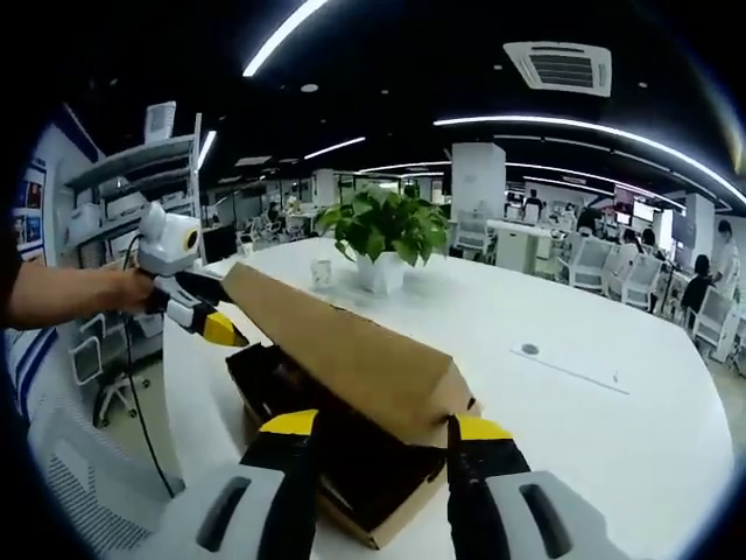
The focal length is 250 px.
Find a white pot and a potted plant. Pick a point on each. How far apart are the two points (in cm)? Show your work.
White pot: at (381, 277), depth ≈ 70.6 cm
Potted plant: at (392, 230), depth ≈ 62.8 cm
Gap in the image plane ≈ 12.0 cm
Depth gap = 70.6 - 62.8 = 7.8 cm
Straight-line distance = √(gap in the image plane² + depth gap²) = √(12.0² + 7.8²) = 14.3 cm
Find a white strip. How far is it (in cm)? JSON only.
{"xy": [487, 119], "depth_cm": 292.3}
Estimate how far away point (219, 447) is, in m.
0.235
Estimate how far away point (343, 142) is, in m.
4.707
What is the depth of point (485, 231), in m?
2.989
